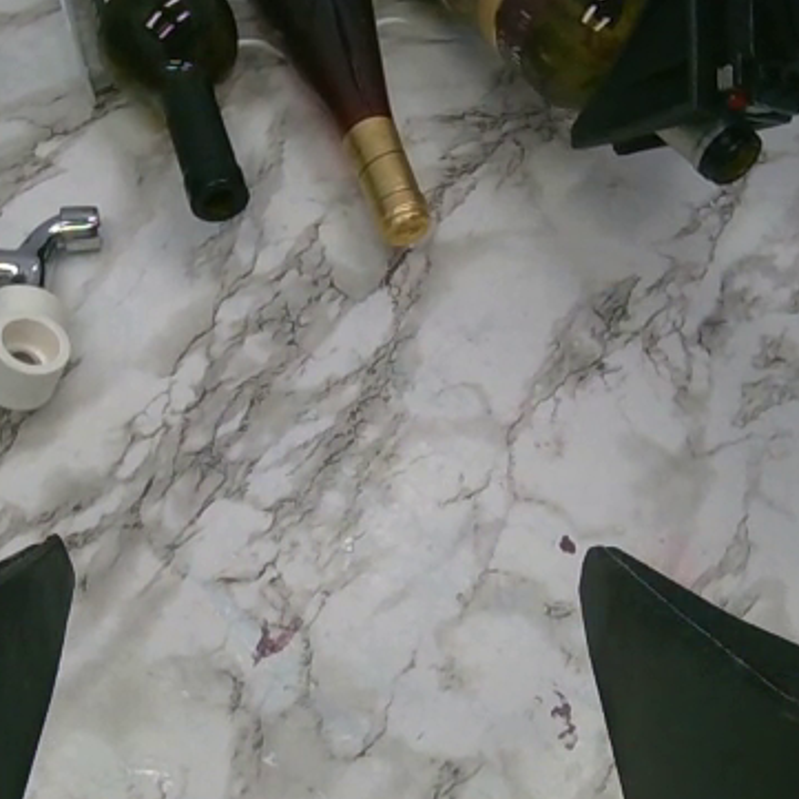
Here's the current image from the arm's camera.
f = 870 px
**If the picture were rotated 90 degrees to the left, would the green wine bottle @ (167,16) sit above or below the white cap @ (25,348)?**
Above.

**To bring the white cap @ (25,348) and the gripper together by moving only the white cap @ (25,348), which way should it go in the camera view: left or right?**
Right.

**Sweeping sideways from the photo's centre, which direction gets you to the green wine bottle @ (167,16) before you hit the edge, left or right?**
Left.

